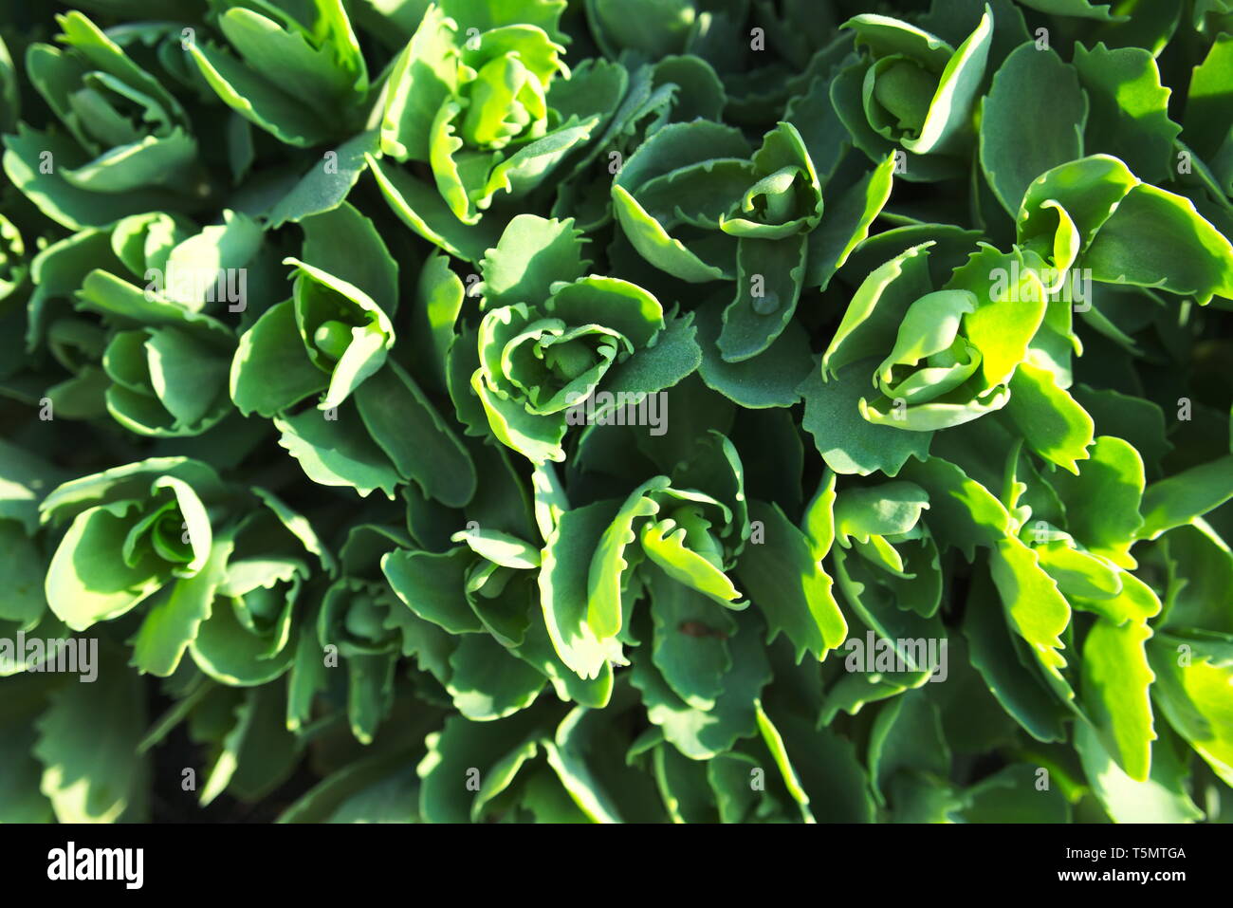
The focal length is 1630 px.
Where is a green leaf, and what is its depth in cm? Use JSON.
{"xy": [575, 588], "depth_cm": 40.0}
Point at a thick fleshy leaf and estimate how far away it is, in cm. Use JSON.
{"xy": [1049, 119], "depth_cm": 40.4}
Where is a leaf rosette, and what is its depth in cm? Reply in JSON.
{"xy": [743, 220], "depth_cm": 39.3}
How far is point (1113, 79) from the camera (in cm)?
40.0
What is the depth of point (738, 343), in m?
0.403
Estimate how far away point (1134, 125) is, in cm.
40.2
